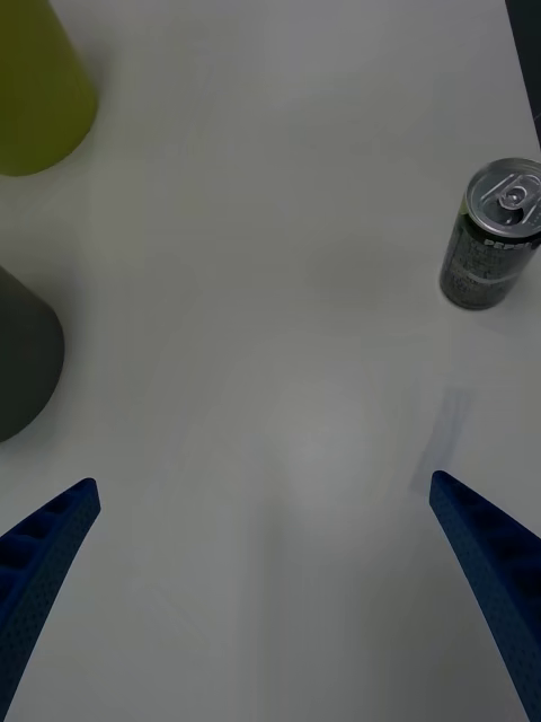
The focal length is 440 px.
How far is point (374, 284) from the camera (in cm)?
35.9
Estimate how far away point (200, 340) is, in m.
0.377
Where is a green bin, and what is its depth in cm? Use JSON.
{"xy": [37, 94], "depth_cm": 41.8}
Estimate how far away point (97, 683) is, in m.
0.312
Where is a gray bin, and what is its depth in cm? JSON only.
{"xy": [23, 351], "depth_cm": 34.7}
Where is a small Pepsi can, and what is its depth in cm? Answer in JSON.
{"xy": [491, 235], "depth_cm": 24.9}
